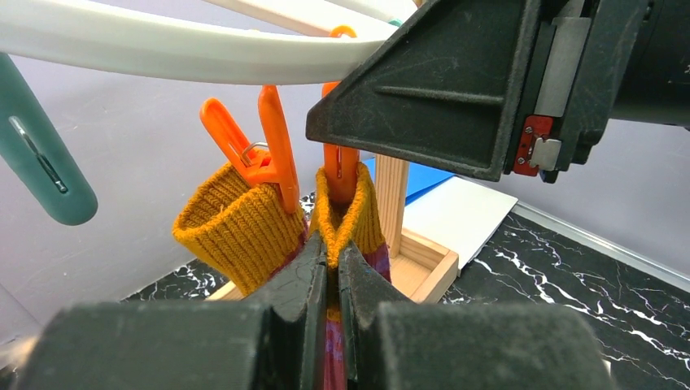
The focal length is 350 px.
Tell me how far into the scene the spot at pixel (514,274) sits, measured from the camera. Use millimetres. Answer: Roughly 536 mm.
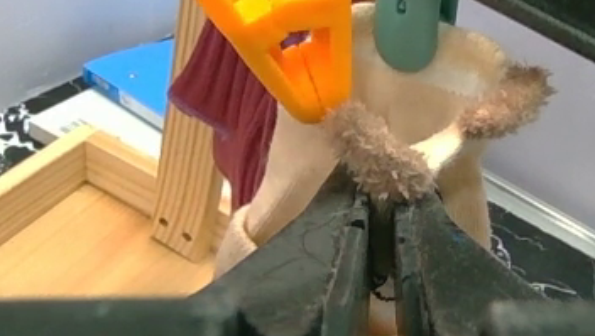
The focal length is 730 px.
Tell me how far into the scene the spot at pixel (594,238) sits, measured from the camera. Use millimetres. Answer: Roughly 658 mm.
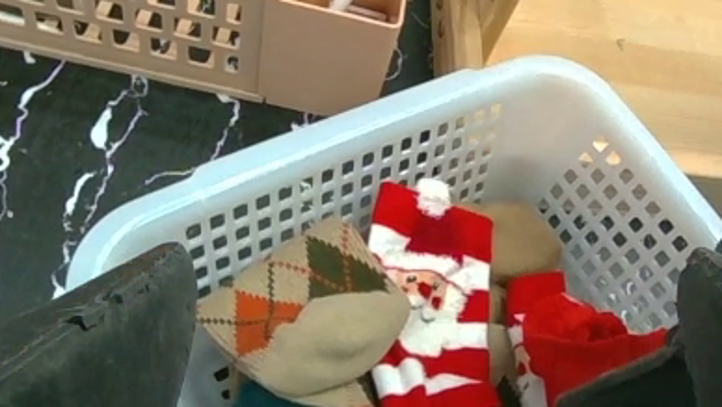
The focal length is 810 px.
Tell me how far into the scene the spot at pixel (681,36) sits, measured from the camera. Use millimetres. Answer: Roughly 560 mm.
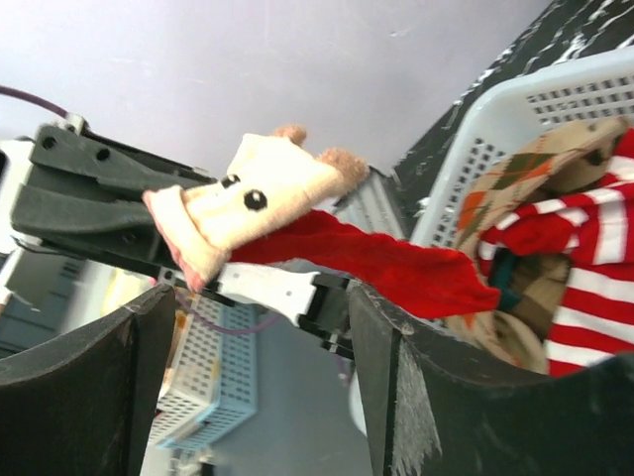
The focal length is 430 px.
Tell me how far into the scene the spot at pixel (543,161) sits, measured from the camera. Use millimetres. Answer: Roughly 358 mm.
